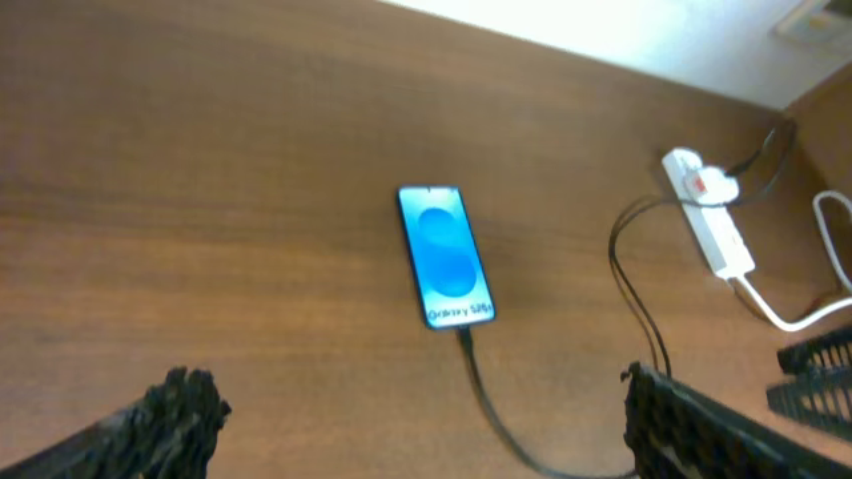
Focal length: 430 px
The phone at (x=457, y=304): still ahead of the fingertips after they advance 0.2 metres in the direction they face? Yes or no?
Yes
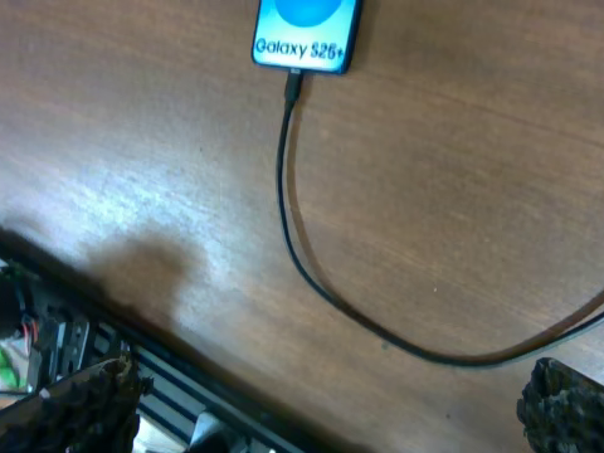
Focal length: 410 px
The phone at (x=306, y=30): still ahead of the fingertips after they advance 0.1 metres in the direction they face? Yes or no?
Yes
